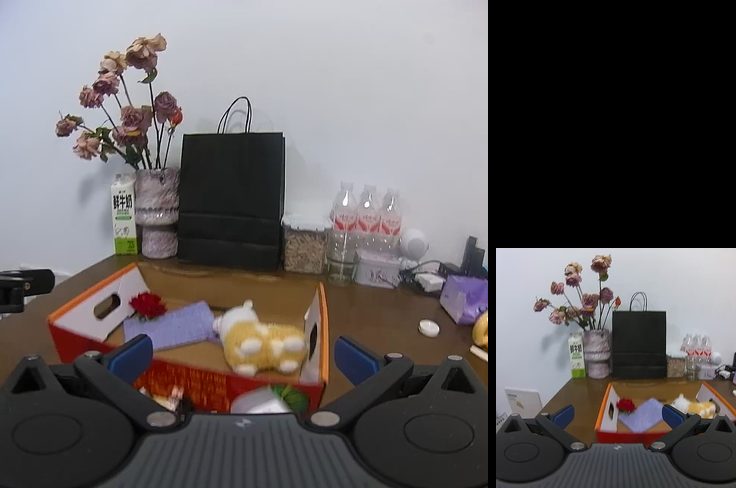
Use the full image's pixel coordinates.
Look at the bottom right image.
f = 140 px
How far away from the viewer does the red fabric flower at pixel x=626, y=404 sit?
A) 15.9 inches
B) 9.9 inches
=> A
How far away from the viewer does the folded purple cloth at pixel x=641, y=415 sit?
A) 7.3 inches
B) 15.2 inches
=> B
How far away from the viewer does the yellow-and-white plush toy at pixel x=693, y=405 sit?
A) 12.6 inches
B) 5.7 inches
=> A
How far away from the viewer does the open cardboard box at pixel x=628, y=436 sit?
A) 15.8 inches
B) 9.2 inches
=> B
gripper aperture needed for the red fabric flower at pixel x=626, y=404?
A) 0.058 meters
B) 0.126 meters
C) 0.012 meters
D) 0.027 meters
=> A
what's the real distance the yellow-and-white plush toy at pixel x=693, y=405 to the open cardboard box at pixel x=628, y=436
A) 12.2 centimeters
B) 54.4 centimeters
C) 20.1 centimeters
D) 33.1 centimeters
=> C
